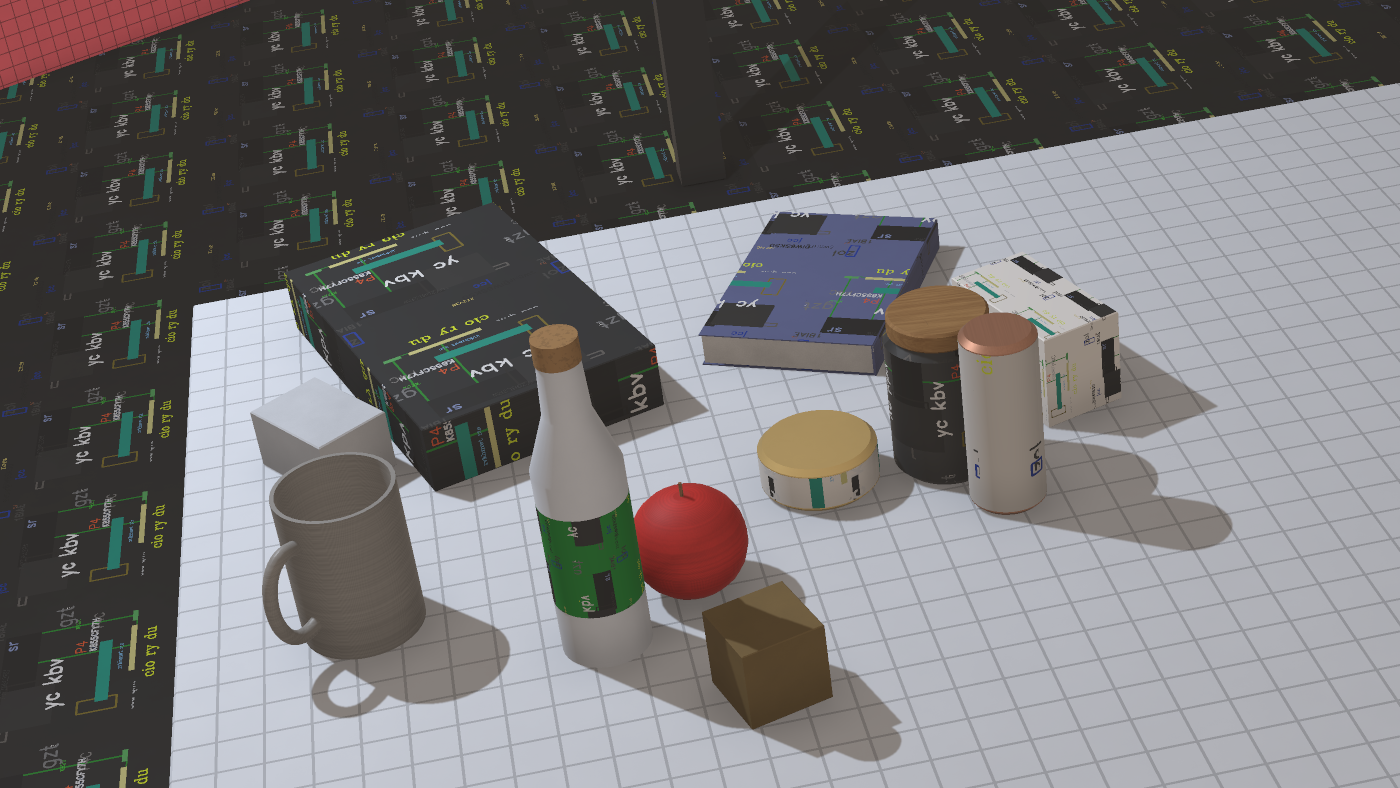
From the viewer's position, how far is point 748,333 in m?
1.837

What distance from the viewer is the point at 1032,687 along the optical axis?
1.475 meters

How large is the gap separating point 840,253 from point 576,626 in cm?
51.2

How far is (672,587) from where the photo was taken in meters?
1.567

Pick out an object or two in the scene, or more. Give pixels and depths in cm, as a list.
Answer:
- jar [928,380]: 162.6 cm
- bottle [585,513]: 148.3 cm

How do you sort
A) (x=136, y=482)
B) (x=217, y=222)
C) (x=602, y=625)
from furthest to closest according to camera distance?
(x=217, y=222) → (x=136, y=482) → (x=602, y=625)

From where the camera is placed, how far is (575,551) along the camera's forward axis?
149.9 centimetres

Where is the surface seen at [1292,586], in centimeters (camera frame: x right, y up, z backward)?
(37.9, -12.3, -152.9)

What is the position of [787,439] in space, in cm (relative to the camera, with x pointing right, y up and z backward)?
(6.2, -3.2, -168.6)

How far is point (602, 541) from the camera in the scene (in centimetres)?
149.7

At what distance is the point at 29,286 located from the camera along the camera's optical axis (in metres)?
3.905

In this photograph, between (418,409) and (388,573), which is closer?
(388,573)

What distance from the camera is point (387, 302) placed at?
1.896 metres

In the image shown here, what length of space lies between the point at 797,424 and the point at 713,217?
41.2 cm

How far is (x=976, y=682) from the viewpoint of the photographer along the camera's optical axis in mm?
1486

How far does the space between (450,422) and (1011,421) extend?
1.351 feet

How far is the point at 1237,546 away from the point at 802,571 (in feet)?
0.943

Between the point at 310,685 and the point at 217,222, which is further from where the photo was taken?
the point at 217,222
